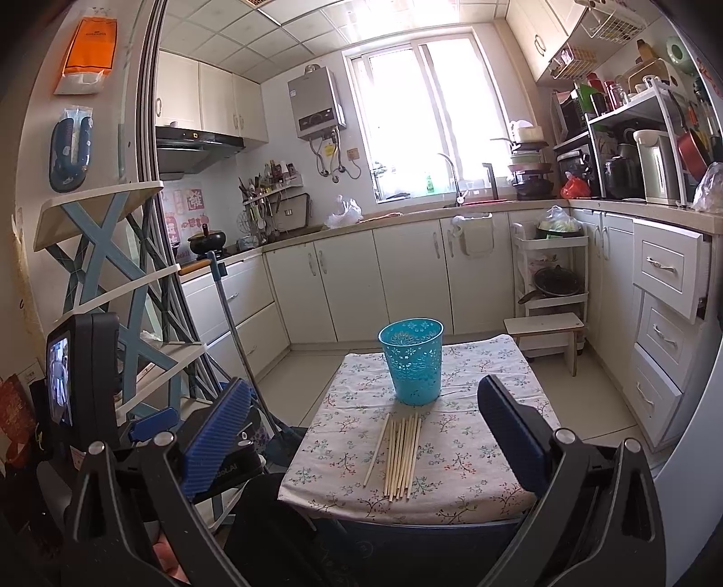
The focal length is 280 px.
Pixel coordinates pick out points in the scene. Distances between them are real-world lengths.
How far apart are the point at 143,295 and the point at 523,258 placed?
1371 millimetres

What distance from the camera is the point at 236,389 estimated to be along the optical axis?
3.80 inches

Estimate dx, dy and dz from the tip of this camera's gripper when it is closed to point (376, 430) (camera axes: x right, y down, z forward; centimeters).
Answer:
(2.5, 22.2, 39.1)

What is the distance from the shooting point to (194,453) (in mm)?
64

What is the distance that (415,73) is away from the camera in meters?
1.562

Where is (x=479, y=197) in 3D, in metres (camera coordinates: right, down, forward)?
(0.789, -0.720, 1.689)

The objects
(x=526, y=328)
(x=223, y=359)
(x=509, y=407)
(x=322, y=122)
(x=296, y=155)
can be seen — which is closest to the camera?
(x=509, y=407)

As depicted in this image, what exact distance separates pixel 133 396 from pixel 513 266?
1587 mm

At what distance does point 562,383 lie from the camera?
989 millimetres

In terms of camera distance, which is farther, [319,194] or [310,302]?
[319,194]

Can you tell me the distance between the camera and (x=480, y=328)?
1.512 metres

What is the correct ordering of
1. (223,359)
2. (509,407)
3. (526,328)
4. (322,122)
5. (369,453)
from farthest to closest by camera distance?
(322,122), (223,359), (526,328), (369,453), (509,407)

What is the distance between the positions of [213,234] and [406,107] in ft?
5.343

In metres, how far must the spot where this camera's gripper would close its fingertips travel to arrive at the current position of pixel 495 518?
0.367

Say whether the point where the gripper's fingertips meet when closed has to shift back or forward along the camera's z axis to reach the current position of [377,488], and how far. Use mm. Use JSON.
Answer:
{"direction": "forward", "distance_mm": 248}

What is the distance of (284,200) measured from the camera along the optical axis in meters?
2.043

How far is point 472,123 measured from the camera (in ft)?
5.213

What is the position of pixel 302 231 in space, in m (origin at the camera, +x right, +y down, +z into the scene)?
(-0.458, -0.528, 2.000)

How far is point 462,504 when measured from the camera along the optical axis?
12.24 inches

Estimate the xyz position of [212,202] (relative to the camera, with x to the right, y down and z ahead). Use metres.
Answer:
(-1.210, -0.806, 1.893)

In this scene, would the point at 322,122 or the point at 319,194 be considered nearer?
the point at 322,122

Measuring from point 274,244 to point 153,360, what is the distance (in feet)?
4.686

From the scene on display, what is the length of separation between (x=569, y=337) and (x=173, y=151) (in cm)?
232.1

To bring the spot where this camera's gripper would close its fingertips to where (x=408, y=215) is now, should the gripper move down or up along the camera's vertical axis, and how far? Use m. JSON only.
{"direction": "up", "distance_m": 0.497}

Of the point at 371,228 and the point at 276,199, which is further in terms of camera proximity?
the point at 276,199

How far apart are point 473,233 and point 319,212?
1266 millimetres

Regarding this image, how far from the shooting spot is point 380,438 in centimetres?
49.2
